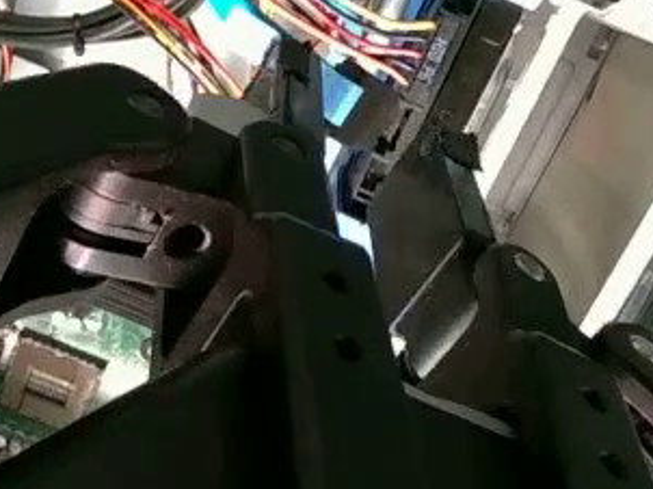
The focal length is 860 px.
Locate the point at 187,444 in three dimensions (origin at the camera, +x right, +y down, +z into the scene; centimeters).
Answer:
(-1.2, 1.7, 7.5)

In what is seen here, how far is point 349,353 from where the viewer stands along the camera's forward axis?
8.5 cm

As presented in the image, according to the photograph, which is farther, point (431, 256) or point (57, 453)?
point (431, 256)

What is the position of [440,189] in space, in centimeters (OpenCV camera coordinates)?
(1.9, -0.9, 14.2)

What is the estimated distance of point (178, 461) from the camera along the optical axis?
0.239 feet

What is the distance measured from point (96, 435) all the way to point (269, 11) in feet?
0.489

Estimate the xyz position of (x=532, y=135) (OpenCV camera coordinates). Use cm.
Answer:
(9.1, -4.8, 37.6)

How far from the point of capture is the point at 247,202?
10.3cm

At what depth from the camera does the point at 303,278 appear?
0.295ft

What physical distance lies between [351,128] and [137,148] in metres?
0.124

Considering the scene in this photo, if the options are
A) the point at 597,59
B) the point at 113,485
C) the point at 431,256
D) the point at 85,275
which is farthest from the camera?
the point at 597,59

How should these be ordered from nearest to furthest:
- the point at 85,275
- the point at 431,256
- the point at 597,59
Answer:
the point at 85,275
the point at 431,256
the point at 597,59

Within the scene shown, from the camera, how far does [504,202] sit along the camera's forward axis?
386mm

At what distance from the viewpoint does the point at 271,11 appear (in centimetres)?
20.2

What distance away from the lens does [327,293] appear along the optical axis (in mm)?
89

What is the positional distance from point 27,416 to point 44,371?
2.7 centimetres

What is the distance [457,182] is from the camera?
0.141 m

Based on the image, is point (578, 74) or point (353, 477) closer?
point (353, 477)

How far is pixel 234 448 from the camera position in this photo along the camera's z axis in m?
0.077

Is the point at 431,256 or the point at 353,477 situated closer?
the point at 353,477
